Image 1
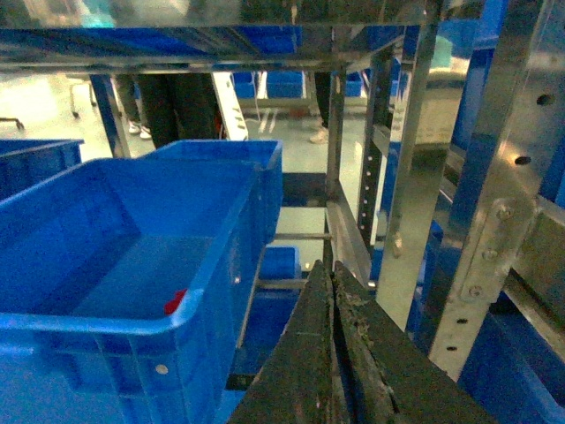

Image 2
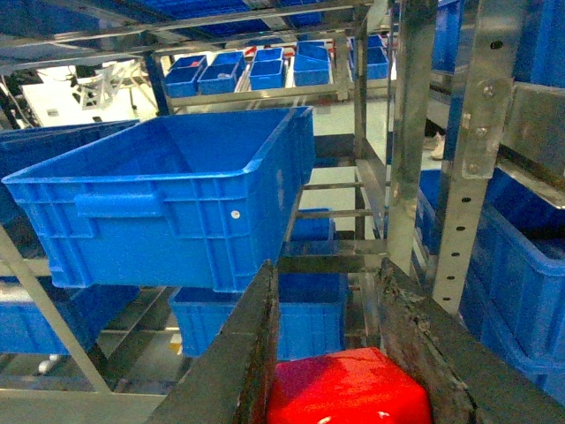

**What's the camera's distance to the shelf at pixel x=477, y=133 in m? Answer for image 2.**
0.453 meters

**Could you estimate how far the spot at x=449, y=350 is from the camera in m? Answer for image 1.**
0.441 meters

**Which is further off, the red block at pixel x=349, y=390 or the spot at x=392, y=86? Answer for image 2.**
the spot at x=392, y=86

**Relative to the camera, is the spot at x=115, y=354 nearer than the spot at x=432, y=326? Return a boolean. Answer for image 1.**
true

